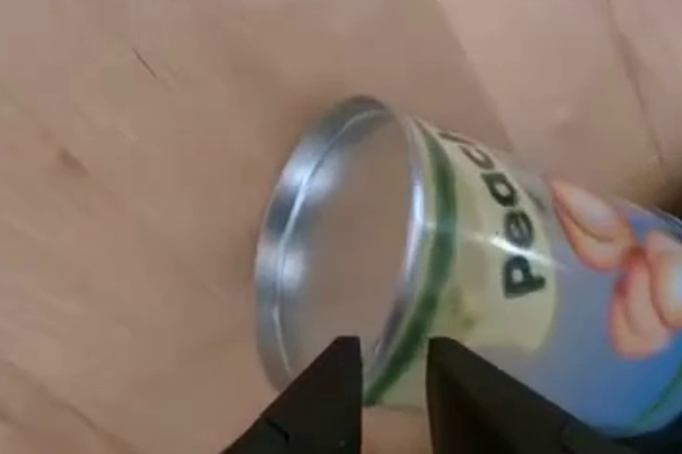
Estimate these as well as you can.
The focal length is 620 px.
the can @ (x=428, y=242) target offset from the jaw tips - right by 0.5cm, up by 2.0cm, forward by 0.6cm
